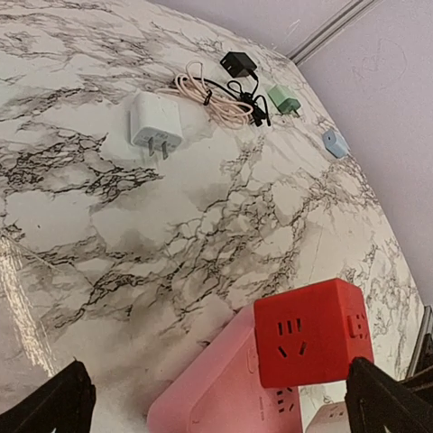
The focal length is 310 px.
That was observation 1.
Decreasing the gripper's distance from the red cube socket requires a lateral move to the right.
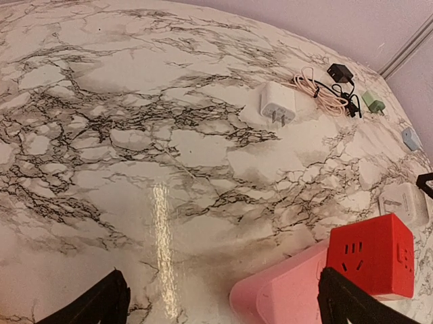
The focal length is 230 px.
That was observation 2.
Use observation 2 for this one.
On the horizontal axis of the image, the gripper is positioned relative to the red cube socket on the left.
